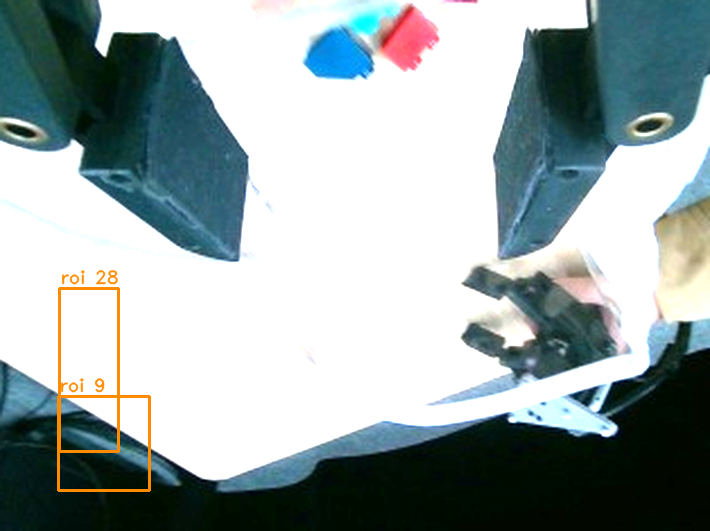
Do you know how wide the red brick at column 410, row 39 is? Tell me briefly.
Looks like 3.3 cm.
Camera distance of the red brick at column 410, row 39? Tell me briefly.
About 29.3 cm.
